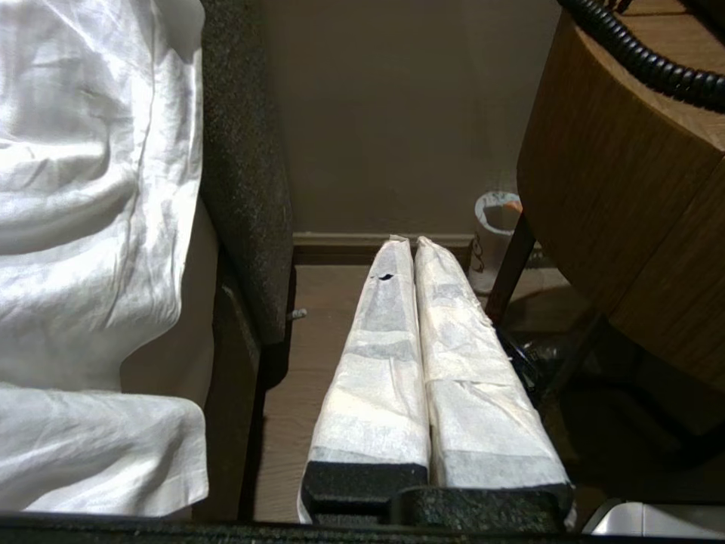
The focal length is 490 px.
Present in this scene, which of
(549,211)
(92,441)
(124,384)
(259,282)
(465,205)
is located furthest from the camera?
(465,205)

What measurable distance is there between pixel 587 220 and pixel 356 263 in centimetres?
65.3

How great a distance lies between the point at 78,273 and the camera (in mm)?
237

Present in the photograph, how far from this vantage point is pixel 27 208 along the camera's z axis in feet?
0.740

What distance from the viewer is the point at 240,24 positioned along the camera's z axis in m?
0.484

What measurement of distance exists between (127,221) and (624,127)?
12.02 inches

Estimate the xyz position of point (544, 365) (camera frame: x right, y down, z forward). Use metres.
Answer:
(0.306, 0.157, 0.816)

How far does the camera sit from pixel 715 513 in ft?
1.472

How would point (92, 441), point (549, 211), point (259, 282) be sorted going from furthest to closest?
point (259, 282) > point (549, 211) > point (92, 441)

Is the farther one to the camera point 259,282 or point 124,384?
point 259,282

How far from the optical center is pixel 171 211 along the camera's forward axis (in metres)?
0.318

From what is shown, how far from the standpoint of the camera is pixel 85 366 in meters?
0.242

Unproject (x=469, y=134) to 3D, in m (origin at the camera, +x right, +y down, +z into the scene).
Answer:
(0.166, -0.211, 0.757)

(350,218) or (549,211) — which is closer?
(549,211)

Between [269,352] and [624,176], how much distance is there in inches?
26.39

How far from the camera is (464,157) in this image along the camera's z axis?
2.605ft

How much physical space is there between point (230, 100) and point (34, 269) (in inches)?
10.82

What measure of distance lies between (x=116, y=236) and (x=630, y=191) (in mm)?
313

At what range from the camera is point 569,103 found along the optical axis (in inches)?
13.86

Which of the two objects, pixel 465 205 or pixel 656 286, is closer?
pixel 656 286

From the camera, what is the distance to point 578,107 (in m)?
0.339

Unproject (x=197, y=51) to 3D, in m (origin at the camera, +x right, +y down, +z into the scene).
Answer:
(-0.107, -0.144, 0.322)

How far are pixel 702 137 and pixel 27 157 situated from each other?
34.3 centimetres
